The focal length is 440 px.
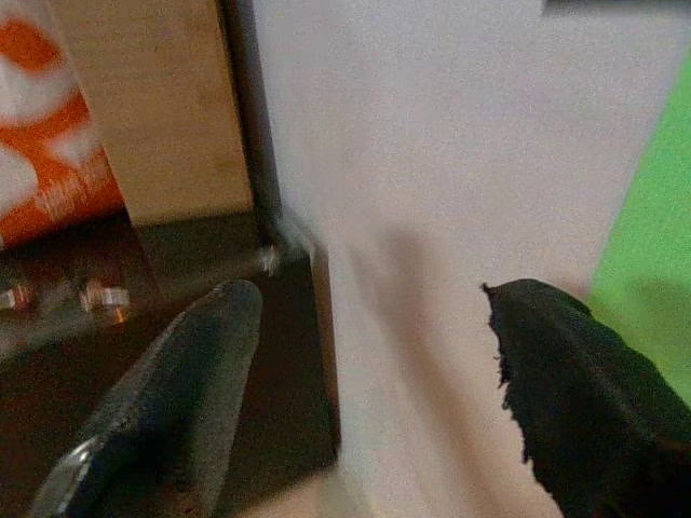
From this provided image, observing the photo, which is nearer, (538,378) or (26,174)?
(538,378)

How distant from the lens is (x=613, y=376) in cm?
6.5

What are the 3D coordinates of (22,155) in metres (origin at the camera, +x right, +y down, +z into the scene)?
(-0.388, -0.117, 0.525)

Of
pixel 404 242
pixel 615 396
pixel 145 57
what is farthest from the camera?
pixel 145 57

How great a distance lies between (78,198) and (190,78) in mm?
231

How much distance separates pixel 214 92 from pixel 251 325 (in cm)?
50.8

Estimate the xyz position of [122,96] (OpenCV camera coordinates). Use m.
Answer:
(-0.261, -0.184, 0.512)

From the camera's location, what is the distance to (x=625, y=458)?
6.1 cm

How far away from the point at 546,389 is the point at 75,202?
25.81 inches

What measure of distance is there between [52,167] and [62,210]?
0.064 metres

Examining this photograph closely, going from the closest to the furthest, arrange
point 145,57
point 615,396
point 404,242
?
point 615,396 → point 404,242 → point 145,57

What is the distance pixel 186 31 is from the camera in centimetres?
48.8

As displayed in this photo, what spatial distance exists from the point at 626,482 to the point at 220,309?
6.9 cm

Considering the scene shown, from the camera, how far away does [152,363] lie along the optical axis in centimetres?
6.4

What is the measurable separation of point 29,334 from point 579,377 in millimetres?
506

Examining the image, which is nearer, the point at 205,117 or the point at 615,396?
the point at 615,396

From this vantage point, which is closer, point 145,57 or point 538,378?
point 538,378

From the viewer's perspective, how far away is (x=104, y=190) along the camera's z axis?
0.602 metres

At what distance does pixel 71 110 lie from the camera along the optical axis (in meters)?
0.535

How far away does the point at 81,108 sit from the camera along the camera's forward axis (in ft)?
1.776

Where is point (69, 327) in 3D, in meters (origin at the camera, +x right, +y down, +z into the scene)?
(-0.274, 0.074, 0.434)

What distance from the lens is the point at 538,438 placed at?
3.11 inches

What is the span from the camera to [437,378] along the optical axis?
1.283 ft
